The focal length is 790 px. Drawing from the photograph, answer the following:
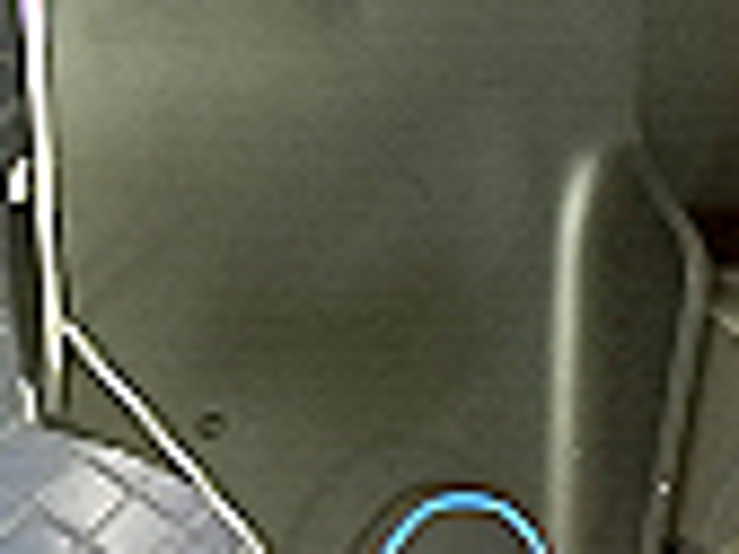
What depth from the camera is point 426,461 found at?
1.010ft

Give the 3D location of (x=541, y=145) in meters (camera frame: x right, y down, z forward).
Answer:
(0.067, -0.051, 0.304)

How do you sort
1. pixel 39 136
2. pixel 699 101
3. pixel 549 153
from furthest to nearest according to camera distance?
pixel 699 101 → pixel 549 153 → pixel 39 136

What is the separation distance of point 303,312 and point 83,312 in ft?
0.233

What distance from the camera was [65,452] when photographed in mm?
586

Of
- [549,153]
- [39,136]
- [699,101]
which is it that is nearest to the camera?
[39,136]

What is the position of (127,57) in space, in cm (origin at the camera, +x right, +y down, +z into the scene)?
(-7.4, -6.8, 25.7)

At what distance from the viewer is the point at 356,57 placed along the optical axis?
0.279m

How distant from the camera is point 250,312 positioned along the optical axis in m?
0.278

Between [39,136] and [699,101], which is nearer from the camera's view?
[39,136]

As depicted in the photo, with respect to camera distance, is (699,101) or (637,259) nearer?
(637,259)

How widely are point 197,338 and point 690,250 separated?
0.596ft

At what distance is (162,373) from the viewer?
27.2 cm

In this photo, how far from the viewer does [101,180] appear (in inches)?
10.22

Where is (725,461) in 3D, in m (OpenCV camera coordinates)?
(0.140, 0.073, 0.294)

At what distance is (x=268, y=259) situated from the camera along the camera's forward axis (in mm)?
278

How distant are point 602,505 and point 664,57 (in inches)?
8.12

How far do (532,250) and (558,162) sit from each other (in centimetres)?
3.6

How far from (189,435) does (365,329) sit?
0.234ft

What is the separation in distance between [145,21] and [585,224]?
0.174 meters

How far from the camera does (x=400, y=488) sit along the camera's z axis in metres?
0.306

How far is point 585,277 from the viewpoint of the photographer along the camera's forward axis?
0.311m
